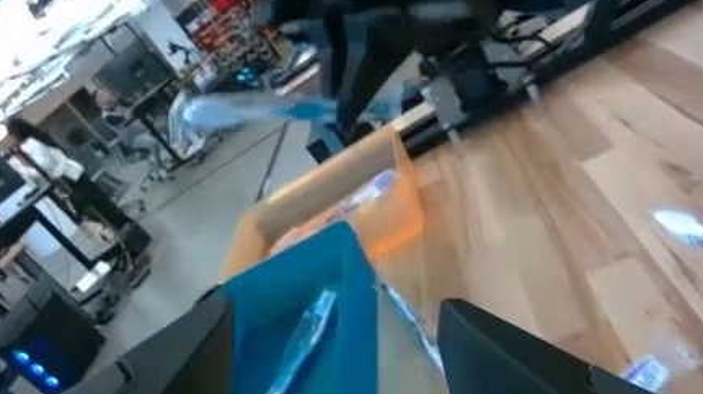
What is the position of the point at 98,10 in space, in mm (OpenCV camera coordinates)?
(-2519, -1857, 5135)

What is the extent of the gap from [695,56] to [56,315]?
11.692 feet

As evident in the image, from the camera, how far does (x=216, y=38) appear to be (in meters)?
5.558

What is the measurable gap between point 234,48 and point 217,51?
17.5cm

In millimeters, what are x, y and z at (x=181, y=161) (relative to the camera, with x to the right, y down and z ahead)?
(-1933, -395, 5875)

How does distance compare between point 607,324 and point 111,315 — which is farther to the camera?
point 111,315

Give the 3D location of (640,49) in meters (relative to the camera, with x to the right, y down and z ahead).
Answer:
(0.321, -0.164, 0.635)

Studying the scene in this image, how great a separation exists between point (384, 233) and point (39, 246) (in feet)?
14.610

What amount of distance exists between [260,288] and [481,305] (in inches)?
10.29

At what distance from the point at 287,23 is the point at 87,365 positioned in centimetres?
346.1

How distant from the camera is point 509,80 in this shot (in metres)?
0.707

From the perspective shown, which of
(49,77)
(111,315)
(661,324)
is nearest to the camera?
(661,324)

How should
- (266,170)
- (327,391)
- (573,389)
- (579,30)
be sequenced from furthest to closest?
1. (266,170)
2. (579,30)
3. (327,391)
4. (573,389)

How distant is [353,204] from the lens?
2.231 feet

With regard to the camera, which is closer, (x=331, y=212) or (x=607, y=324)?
(x=607, y=324)

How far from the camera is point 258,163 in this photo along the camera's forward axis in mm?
4779

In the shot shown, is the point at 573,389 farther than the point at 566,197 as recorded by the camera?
No

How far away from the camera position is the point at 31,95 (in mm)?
4905

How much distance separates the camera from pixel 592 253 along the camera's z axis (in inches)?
16.57

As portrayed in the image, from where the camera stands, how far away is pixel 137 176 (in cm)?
540.7

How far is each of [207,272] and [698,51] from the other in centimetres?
315.5

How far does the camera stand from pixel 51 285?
3.324 m

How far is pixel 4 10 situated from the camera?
4.753 m
